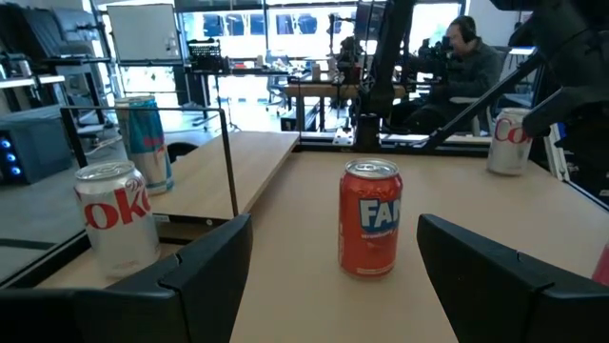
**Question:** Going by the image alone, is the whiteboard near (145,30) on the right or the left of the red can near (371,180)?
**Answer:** left

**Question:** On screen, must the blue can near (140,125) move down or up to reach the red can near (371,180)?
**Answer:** down

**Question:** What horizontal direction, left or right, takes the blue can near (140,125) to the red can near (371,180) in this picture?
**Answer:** right

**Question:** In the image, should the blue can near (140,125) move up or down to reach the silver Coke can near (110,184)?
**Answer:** down

